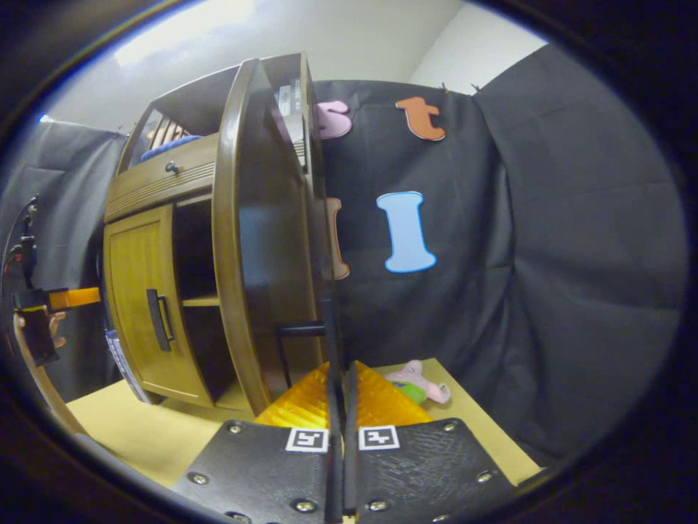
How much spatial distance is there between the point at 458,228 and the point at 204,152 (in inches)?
31.14

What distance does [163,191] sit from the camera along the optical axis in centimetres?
34.3

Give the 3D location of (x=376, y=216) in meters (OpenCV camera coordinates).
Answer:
(0.095, -0.174, 0.771)

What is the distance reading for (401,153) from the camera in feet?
2.506

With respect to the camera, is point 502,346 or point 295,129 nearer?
point 295,129

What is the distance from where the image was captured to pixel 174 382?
1.133ft

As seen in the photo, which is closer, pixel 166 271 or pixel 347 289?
pixel 166 271

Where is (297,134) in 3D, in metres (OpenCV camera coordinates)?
(-0.090, -0.262, 0.355)

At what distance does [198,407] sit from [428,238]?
968 millimetres

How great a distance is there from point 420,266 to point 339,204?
1.201 feet

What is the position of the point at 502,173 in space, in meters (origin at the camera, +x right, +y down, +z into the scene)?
(0.627, -0.413, 0.738)

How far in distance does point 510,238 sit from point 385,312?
1.902 feet

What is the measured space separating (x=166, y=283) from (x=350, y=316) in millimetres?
583

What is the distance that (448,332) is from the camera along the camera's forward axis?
76.2 centimetres

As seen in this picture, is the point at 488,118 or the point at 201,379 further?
the point at 488,118

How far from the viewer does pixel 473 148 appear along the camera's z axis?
2.437 feet

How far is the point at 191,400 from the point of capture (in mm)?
345

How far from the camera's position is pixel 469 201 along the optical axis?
0.748 metres

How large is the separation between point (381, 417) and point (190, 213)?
1.719 feet

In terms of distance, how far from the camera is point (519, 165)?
644 millimetres

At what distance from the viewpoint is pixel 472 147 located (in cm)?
74.5
